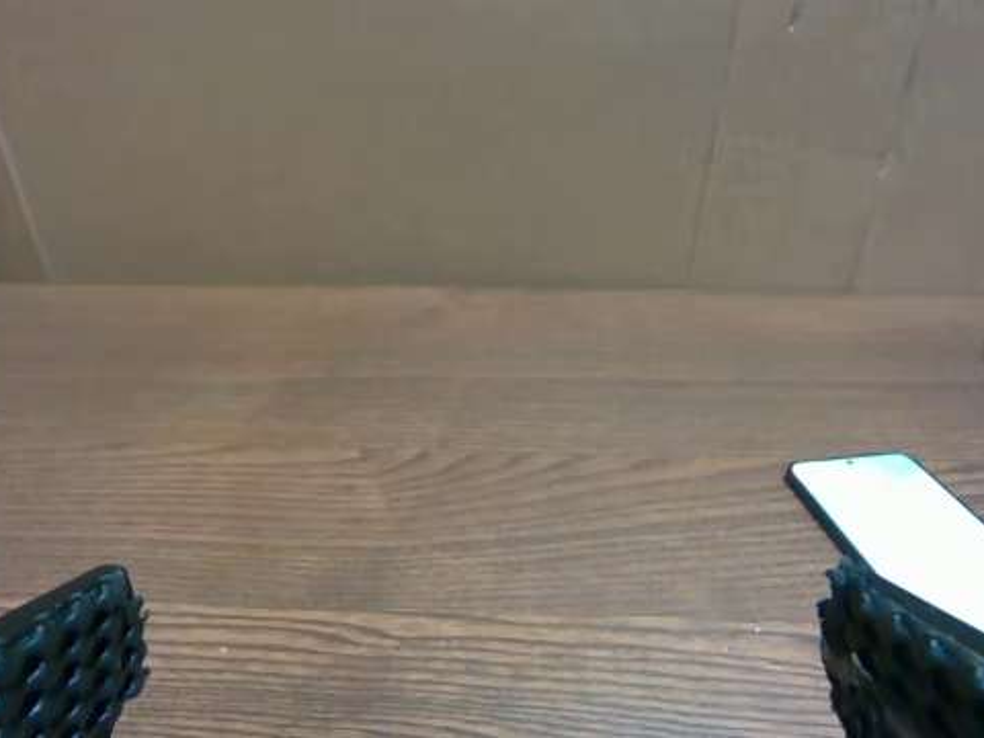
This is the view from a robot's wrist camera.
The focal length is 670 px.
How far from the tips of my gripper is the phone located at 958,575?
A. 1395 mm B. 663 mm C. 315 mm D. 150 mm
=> C
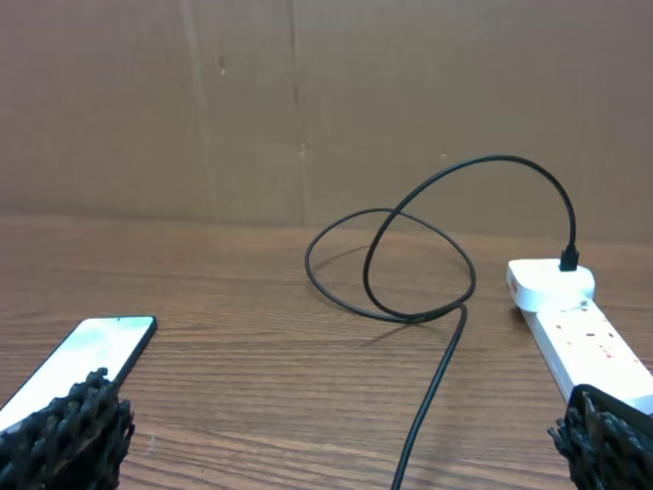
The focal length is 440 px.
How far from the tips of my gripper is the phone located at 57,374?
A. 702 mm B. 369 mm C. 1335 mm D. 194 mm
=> B
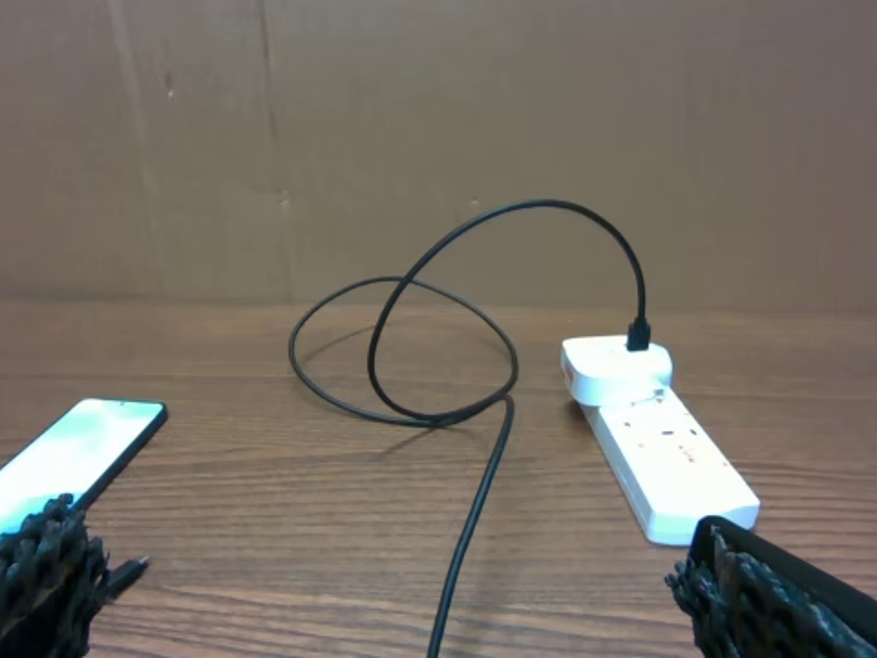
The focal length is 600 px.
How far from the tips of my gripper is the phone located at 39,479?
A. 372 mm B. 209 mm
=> A
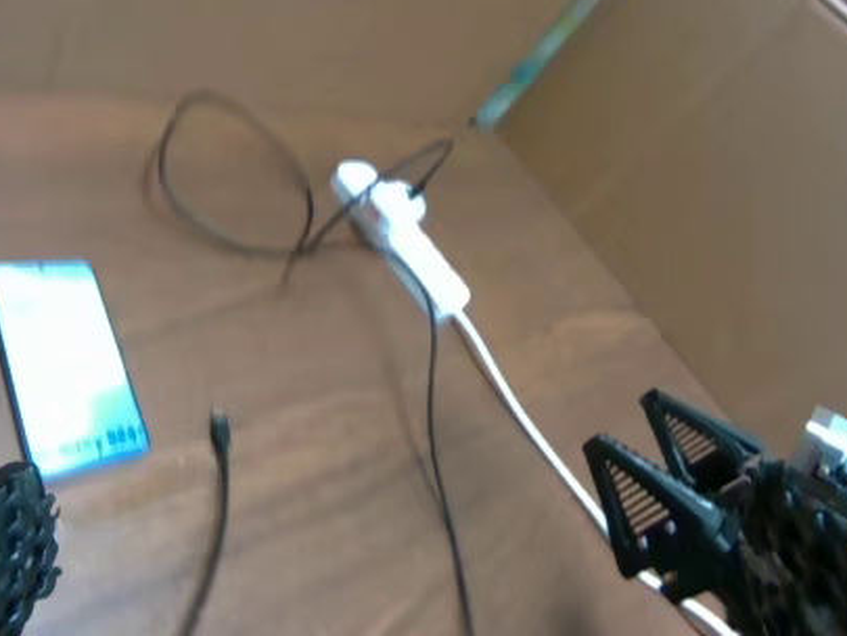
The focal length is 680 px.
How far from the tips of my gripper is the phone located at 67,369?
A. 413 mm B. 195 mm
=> A
